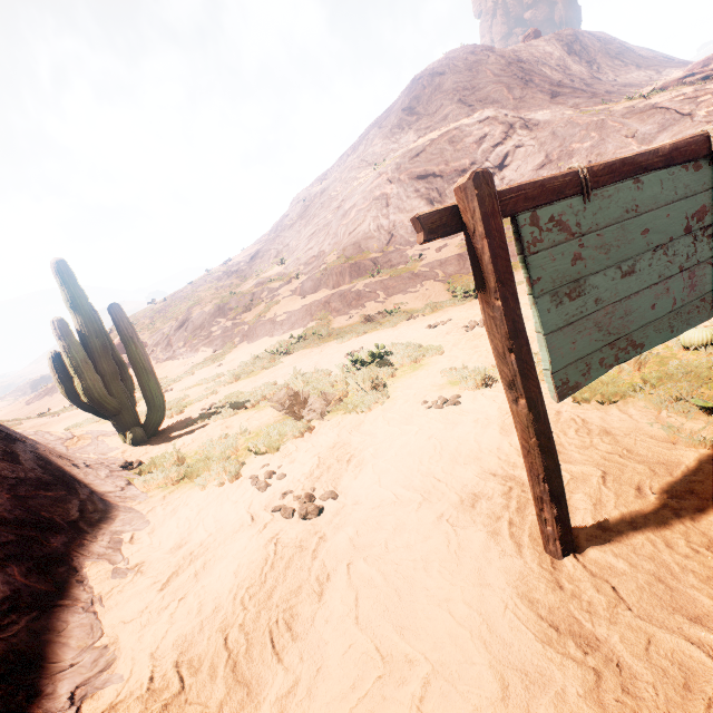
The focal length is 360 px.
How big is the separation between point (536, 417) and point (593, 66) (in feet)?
253

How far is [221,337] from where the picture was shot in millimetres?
24016

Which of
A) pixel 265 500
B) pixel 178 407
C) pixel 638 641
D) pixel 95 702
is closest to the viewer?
pixel 638 641

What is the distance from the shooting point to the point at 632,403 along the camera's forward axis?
11.6 ft

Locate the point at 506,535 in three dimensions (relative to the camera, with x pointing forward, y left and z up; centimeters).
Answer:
(244, -103, -122)

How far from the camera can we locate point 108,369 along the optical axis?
7.43m

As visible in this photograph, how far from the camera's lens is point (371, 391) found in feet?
20.2

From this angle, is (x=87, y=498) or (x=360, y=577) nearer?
(x=360, y=577)

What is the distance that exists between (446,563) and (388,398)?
3547 millimetres

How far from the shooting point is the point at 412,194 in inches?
967

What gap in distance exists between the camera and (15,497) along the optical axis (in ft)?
11.8

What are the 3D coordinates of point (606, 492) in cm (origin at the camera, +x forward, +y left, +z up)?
(254, -178, -97)

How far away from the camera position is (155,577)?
308 cm

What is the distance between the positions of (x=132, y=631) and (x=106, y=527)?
167 cm

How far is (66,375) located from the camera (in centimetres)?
730

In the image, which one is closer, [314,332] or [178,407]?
[178,407]

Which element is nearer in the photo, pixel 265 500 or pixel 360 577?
pixel 360 577

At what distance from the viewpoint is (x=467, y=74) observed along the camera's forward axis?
36.4m

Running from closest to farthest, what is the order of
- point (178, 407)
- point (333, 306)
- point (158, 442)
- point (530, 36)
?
point (158, 442) < point (178, 407) < point (333, 306) < point (530, 36)

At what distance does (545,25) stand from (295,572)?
3949 inches

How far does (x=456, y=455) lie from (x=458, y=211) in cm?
256

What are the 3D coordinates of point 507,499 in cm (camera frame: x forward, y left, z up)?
(278, -118, -111)

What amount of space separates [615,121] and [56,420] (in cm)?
3251
